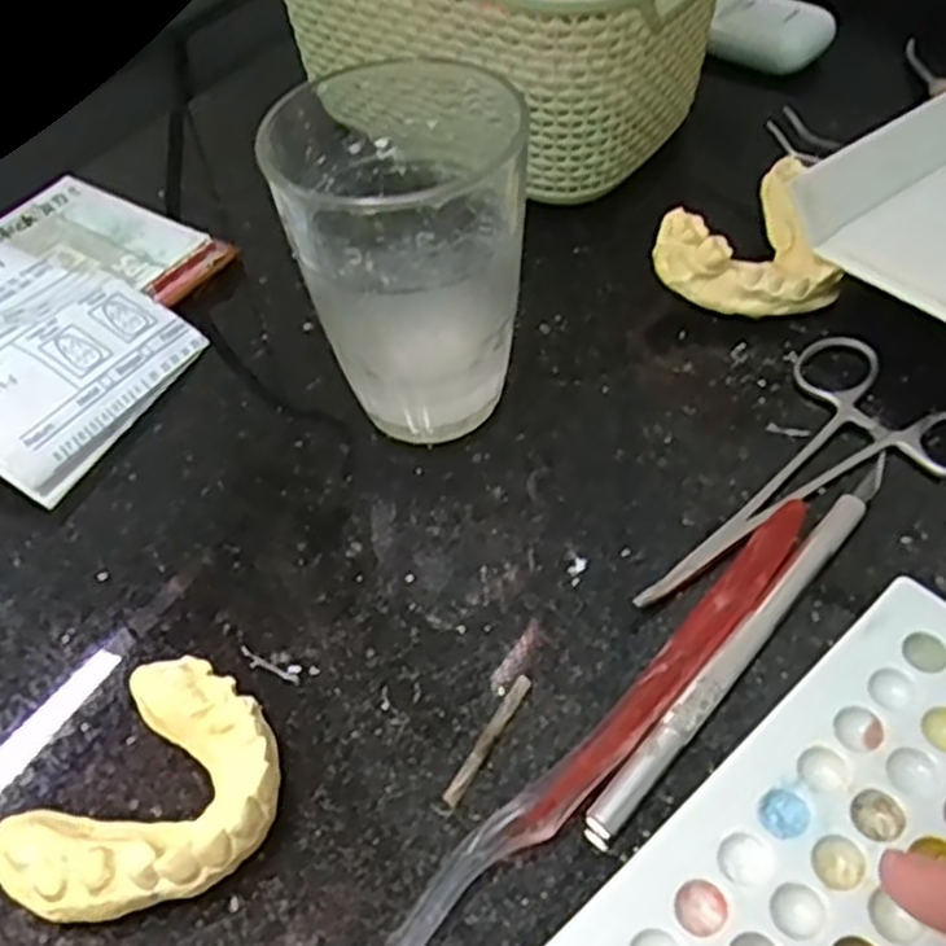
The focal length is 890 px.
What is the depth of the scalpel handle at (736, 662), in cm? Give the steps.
Edges: (885, 458), (589, 839)
True span ~ 12.2 cm
Span in pixels = sqrt((885 - 589)**2 + (839 - 458)**2) = 482 px
Depth = focal length * true span / span in pixels = 890 * 12.2 / 482 = 22.5 cm
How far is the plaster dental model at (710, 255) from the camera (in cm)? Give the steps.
Edges: (656, 275), (801, 225)
True span ~ 5.2 cm
Span in pixels = sqrt((801 - 656)**2 + (275 - 225)**2) = 153 px
Depth = focal length * true span / span in pixels = 890 * 5.2 / 153 = 30.2 cm
